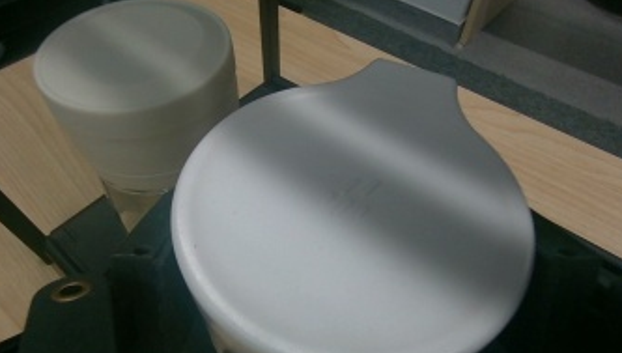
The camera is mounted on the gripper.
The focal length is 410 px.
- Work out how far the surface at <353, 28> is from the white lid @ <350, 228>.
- ~166.8 centimetres.
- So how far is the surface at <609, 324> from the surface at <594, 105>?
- ~154.5 centimetres.
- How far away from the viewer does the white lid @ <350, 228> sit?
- ~7.3 centimetres.
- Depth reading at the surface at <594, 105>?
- ~132.8 centimetres.
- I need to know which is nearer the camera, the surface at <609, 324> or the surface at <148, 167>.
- The surface at <609, 324>.
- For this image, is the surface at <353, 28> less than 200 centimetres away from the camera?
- Yes.
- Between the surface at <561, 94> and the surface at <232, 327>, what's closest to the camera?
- The surface at <232, 327>.
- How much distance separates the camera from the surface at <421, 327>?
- ~6.3 centimetres.
